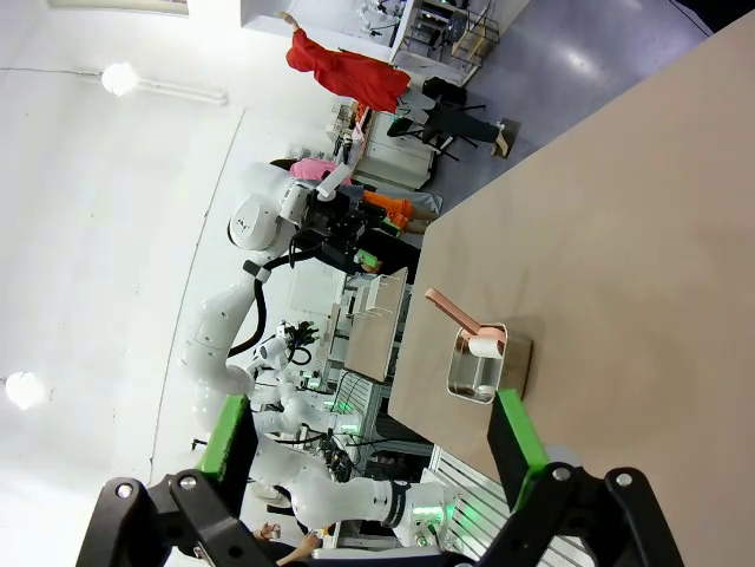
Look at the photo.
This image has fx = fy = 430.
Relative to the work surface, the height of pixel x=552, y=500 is 31 centimetres.
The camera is 39 centimetres above the work surface.
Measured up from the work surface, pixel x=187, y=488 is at 40 centimetres.
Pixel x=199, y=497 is 40 centimetres above the work surface.
